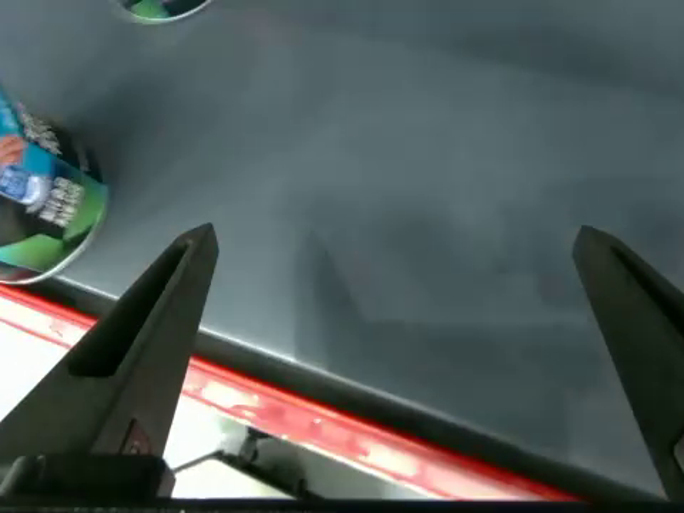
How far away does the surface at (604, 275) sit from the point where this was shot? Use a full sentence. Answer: The z-distance from the camera to the surface at (604, 275) is 4.4 inches.
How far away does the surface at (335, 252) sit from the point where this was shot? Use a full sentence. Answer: The z-distance from the camera to the surface at (335, 252) is 6.7 inches.
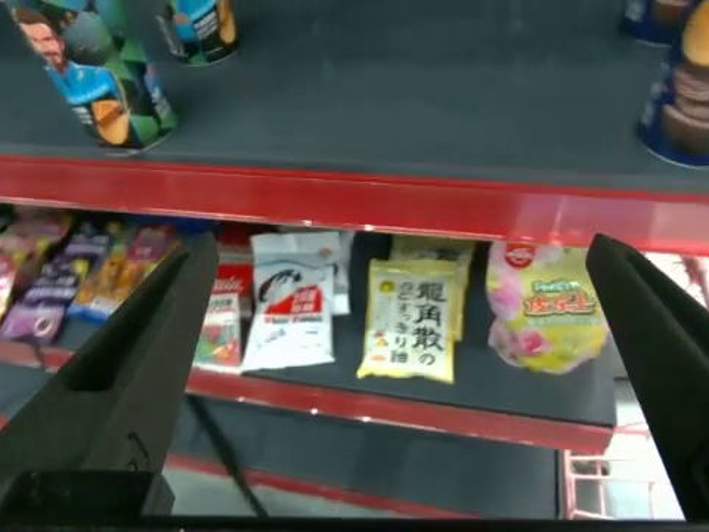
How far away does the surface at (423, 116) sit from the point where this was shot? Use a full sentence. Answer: The z-distance from the camera to the surface at (423, 116) is 14.0 inches.
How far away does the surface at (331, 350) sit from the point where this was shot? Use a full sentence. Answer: The z-distance from the camera to the surface at (331, 350) is 28.1 inches.
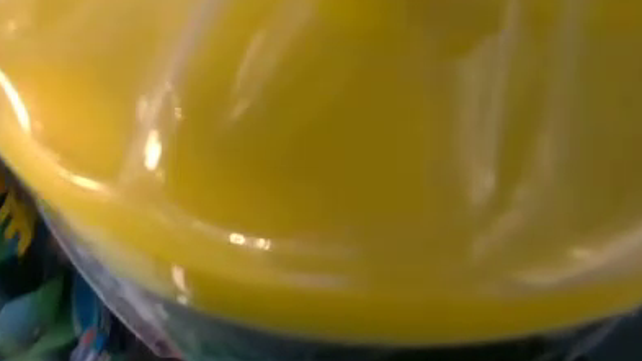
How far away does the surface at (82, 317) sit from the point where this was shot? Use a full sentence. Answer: The z-distance from the camera to the surface at (82, 317) is 9.1 inches.
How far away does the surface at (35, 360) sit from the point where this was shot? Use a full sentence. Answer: The z-distance from the camera to the surface at (35, 360) is 8.5 inches.
